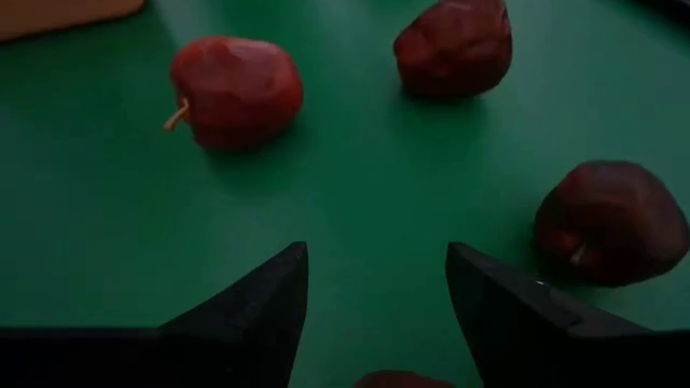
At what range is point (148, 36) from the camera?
35.4cm

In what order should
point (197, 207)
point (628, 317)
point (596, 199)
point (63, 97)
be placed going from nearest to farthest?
point (596, 199), point (628, 317), point (197, 207), point (63, 97)

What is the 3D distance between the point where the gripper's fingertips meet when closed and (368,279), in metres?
0.10

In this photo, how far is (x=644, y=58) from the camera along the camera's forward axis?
0.32 m

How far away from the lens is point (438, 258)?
0.699 ft

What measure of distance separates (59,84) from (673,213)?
45.6cm

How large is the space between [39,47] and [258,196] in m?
0.30

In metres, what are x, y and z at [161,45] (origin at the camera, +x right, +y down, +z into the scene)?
(-0.186, -0.149, 0.344)

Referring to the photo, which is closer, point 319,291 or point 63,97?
point 319,291

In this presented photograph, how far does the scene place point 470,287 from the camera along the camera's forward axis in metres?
0.09

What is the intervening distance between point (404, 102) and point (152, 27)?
281 millimetres

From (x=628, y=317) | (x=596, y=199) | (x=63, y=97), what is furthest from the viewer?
(x=63, y=97)

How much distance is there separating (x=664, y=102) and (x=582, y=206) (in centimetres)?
20.4

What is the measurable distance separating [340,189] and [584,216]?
0.469 ft

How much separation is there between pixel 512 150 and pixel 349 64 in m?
0.16

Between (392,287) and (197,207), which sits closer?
(392,287)

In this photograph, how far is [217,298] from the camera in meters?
0.07

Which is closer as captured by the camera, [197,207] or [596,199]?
[596,199]

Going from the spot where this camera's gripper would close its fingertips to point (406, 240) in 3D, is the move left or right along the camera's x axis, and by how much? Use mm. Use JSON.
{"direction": "right", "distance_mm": 26}

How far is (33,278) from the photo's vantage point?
0.687ft

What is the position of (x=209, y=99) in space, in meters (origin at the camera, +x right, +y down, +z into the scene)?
(-0.085, -0.059, 0.215)

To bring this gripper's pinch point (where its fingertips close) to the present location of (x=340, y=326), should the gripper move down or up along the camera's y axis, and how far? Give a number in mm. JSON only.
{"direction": "down", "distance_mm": 53}

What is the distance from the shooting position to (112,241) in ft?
0.73

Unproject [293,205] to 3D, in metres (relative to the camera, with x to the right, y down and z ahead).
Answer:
(-0.037, 0.006, 0.236)

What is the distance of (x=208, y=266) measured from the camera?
21.2 centimetres

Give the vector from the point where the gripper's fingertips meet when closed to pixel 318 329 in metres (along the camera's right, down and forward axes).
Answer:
(-0.027, 0.055, 0.082)

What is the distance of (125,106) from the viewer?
11.61 inches
